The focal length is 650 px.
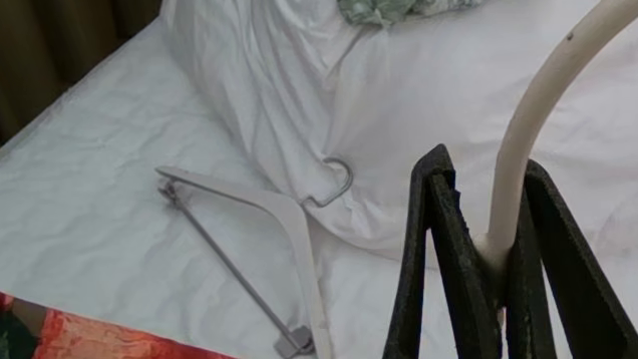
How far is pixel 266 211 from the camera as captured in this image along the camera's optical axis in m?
1.025

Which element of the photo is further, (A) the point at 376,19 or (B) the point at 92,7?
(B) the point at 92,7

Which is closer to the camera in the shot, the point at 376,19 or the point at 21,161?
the point at 376,19

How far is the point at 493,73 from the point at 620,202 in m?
0.285

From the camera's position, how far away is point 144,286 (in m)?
0.981

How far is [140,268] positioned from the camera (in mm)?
1000

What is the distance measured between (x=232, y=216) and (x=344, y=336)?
0.278 metres

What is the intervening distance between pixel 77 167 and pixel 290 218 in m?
0.377

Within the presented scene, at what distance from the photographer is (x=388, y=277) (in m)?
0.980

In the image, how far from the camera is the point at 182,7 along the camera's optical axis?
125.9 centimetres

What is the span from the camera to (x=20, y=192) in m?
1.093

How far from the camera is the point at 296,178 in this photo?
40.72 inches

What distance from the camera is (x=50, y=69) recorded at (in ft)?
6.305

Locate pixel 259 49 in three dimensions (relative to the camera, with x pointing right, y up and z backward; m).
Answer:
(-0.090, 0.209, -1.082)

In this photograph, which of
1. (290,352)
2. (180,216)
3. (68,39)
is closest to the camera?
(290,352)

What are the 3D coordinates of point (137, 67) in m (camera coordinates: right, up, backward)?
(-0.333, 0.211, -1.310)

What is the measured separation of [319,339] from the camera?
0.903 metres

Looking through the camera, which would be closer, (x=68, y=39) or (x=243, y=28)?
(x=243, y=28)

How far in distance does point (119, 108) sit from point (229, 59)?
23.3 centimetres

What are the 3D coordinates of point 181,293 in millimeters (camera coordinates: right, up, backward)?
(-192, -164, -974)

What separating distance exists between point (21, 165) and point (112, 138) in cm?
14.1

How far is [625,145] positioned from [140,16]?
1.634m

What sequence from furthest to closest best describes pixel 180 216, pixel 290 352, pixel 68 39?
1. pixel 68 39
2. pixel 180 216
3. pixel 290 352
